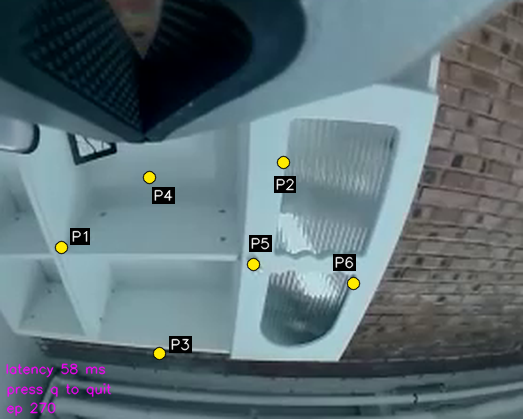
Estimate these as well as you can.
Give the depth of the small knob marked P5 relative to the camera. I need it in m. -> 0.552
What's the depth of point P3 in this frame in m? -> 1.144
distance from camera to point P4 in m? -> 0.695
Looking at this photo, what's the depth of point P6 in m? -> 0.613
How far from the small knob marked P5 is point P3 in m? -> 0.929
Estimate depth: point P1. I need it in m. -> 0.511
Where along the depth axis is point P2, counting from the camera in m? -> 0.469
